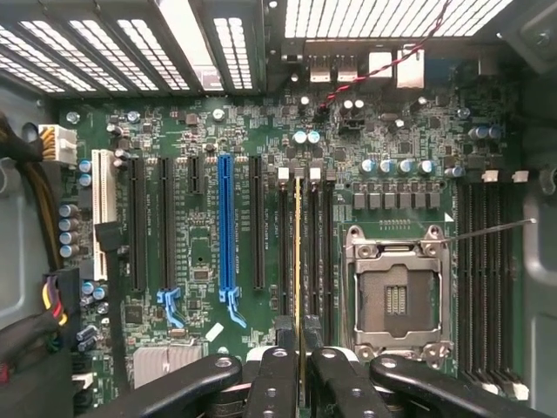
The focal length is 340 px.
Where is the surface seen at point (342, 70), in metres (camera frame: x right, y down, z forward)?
(0.042, -0.093, 0.222)

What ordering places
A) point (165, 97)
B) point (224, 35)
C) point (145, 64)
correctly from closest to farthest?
point (224, 35), point (145, 64), point (165, 97)

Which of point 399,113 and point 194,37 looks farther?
point 399,113

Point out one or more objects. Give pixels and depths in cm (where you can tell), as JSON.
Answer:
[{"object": "white latches", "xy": [283, 173], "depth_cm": 21.9}, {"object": "ram", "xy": [298, 252]}, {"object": "board", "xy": [200, 139], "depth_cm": 23.7}, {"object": "socket", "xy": [398, 297], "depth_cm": 23.7}]

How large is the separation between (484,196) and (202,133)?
20.1 cm

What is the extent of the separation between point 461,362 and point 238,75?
0.797 ft

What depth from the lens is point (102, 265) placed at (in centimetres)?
22.2

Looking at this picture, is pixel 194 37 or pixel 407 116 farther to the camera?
pixel 407 116

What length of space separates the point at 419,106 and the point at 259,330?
189mm

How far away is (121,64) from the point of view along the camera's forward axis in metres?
0.182

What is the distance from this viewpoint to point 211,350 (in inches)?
9.38

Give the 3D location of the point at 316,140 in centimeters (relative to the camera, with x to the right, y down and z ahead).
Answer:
(2.6, -4.9, 23.0)

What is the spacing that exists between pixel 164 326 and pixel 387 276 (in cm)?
15.9

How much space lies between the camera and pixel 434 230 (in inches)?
9.43

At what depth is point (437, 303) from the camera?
238 millimetres

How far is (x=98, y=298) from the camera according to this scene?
0.229m

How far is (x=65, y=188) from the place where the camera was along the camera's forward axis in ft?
0.773

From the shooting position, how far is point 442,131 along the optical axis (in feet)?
0.785
